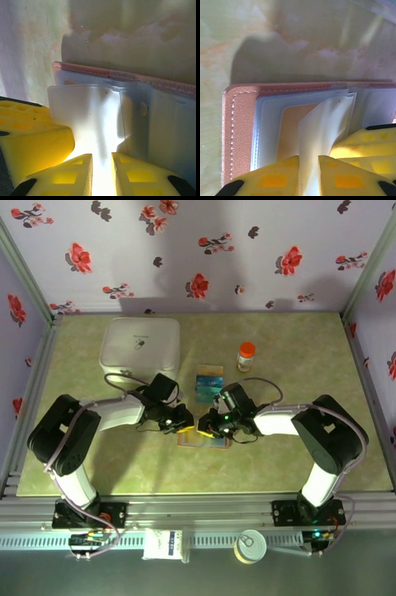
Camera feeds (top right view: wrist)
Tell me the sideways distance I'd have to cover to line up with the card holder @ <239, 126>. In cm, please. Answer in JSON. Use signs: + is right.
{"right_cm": -3.2}
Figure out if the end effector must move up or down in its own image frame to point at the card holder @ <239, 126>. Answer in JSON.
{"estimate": "up"}
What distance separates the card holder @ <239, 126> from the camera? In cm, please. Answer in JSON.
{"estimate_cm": 7.6}
